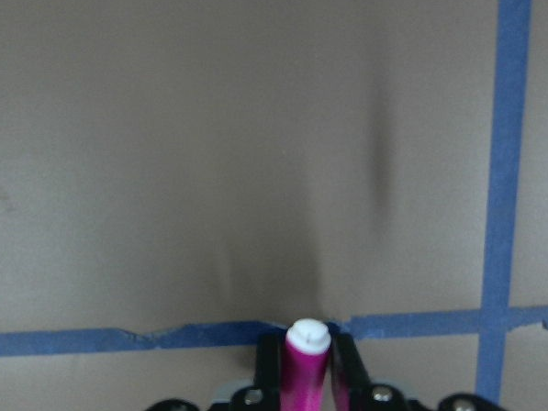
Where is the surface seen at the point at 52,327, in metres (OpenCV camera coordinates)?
(-0.081, 0.045, 0.156)

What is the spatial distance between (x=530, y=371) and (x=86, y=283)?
16.9cm

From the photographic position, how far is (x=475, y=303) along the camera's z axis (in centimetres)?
15.5

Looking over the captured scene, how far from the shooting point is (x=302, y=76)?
0.133 meters

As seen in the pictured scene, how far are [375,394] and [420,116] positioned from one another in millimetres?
85

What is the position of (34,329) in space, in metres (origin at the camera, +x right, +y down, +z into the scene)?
(-0.088, 0.046, 0.156)

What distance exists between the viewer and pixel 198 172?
14.1 centimetres

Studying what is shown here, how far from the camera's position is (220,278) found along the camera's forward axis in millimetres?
151

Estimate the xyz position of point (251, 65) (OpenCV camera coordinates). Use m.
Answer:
(-0.007, -0.043, 0.132)

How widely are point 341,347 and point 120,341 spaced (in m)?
0.081

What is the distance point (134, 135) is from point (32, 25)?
43 millimetres

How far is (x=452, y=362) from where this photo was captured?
16.1 cm

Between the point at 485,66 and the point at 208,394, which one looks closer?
the point at 485,66

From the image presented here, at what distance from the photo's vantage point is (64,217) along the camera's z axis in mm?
145

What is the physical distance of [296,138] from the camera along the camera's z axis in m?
0.138

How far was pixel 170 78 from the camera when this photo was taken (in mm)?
133

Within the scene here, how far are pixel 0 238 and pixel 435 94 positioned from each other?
0.153 metres

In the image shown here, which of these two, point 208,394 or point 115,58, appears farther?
point 208,394

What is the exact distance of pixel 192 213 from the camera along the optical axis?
0.475ft

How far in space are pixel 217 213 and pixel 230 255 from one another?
0.016 metres

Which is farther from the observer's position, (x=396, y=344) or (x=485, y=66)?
(x=396, y=344)
